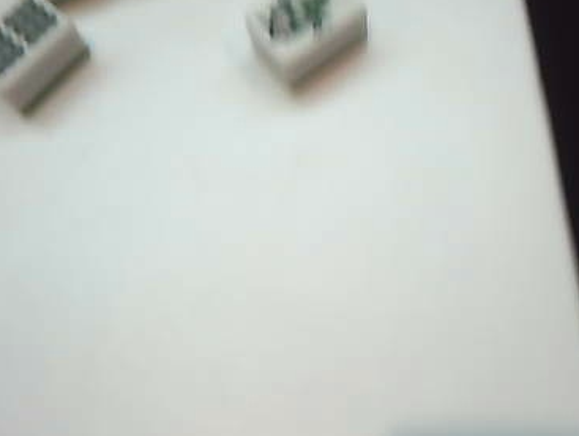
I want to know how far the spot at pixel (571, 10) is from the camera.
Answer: 30.7 cm, roughly.
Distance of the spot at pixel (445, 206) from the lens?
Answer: Approximately 28.5 cm.
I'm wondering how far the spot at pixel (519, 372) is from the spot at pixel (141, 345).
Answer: About 14.4 cm apart.
